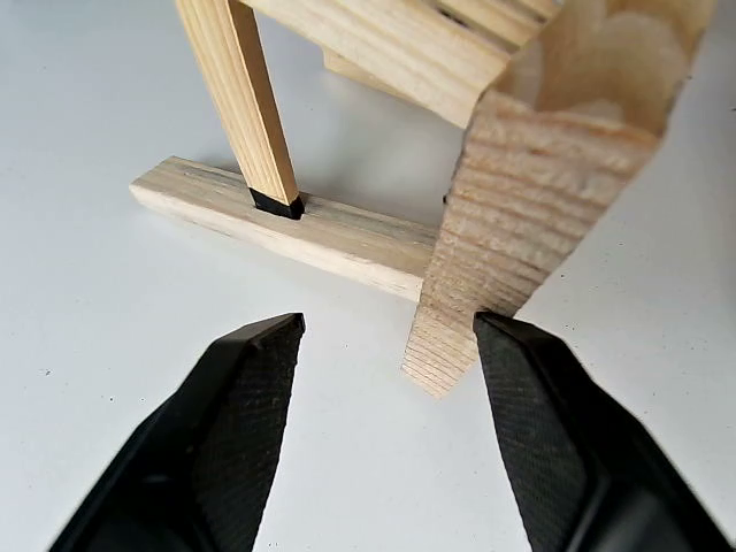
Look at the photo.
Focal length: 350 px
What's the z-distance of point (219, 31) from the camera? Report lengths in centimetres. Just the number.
12.9
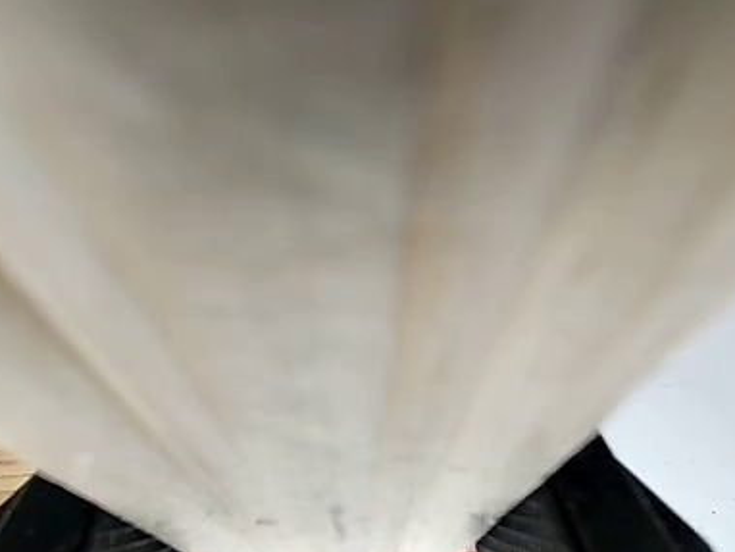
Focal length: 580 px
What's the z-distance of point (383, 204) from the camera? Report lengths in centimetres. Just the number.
4.3
